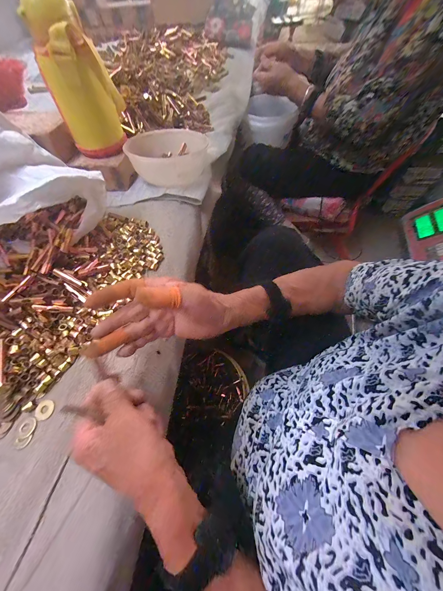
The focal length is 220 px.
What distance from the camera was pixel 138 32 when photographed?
812 millimetres

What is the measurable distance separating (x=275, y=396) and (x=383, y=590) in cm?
17.8

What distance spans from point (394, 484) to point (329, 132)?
2.580 feet

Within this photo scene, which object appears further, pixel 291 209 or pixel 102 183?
pixel 291 209

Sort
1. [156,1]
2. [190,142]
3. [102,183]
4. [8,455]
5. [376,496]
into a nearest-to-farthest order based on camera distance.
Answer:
[376,496]
[8,455]
[102,183]
[190,142]
[156,1]

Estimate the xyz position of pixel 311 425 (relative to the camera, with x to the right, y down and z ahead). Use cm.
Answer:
(9.2, 13.2, 22.1)

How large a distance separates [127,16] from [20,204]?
3.357 feet

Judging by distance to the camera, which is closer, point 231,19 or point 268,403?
point 268,403

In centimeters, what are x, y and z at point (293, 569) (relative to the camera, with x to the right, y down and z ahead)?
(5.2, 19.8, 15.8)

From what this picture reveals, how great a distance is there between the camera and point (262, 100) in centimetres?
71.0

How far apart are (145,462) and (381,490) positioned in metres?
0.171

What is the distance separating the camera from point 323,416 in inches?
8.71

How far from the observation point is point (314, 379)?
0.263m

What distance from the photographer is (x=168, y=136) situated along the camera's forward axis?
1.443 ft

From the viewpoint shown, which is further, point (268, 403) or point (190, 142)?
point (190, 142)

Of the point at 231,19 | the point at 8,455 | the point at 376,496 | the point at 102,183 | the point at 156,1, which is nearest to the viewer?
the point at 376,496

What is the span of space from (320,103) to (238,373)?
701mm

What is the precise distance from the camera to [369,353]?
0.246 metres

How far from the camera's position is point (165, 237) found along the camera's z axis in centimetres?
37.2

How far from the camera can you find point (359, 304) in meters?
0.276

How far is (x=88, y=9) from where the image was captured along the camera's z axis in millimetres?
769

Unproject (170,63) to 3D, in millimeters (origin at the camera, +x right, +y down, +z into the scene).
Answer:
(-158, -721, 676)

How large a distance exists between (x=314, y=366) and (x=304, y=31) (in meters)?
1.853
